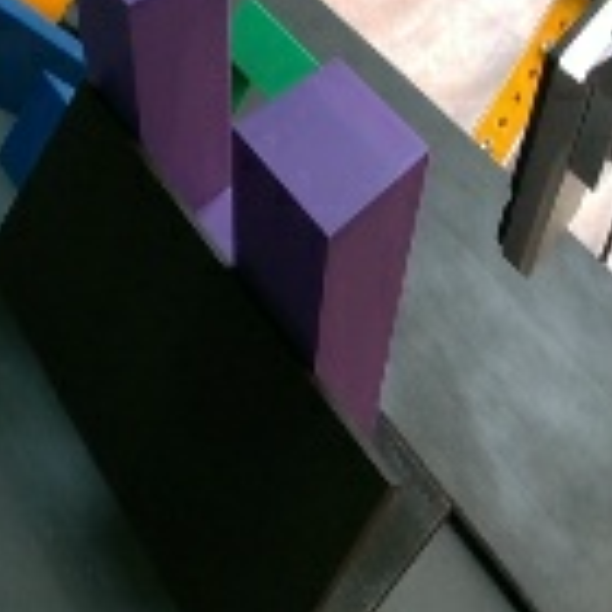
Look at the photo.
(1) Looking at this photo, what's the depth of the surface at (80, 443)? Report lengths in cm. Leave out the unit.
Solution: 17.2
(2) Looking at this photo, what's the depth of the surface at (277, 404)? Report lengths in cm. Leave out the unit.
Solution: 15.2
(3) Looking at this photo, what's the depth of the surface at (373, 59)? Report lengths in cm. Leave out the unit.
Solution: 53.4
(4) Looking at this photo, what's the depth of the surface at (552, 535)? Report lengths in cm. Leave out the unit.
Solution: 36.0
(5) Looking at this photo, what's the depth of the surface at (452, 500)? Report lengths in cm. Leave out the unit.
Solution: 36.3
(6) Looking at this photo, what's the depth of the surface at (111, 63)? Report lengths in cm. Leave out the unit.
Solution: 17.7
